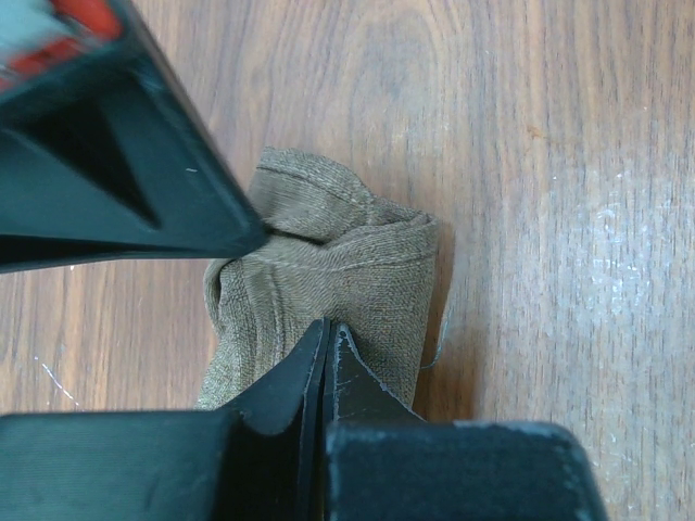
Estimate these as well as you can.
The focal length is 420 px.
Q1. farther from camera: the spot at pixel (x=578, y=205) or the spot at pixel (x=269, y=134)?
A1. spot at pixel (x=269, y=134)

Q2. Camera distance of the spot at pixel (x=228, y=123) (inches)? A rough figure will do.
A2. 7

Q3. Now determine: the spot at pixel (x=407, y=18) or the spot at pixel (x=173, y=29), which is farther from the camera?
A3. spot at pixel (x=173, y=29)

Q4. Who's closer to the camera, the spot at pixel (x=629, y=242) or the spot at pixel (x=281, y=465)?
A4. spot at pixel (x=281, y=465)

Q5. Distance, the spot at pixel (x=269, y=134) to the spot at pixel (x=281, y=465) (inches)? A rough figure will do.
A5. 6

